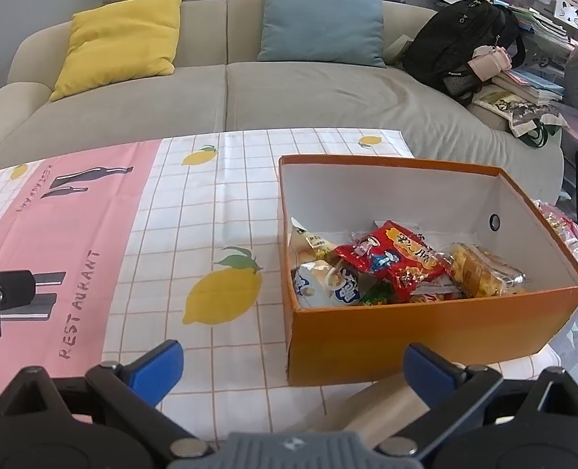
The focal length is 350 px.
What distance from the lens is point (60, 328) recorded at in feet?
1.083

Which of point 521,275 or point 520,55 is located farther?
point 520,55

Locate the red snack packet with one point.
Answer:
[388,256]

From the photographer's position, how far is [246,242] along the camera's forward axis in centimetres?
44.5

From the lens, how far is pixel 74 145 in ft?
2.280

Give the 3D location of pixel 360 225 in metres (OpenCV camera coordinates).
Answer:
(0.092, -0.012, 0.451)

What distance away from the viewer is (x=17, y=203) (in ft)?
1.692

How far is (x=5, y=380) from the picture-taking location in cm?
26.9

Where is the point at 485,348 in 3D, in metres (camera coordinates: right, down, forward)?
(0.185, 0.104, 0.285)

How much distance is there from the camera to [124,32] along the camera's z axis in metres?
0.977

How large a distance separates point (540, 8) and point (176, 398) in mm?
2002

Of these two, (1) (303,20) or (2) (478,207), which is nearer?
(2) (478,207)

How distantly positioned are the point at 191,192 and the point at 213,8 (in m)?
1.007

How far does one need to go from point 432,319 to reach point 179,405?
0.741 feet

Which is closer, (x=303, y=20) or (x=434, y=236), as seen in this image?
(x=434, y=236)

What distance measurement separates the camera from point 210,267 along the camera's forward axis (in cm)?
40.9

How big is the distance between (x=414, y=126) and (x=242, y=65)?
0.623m

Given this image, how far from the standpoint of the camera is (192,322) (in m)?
0.349
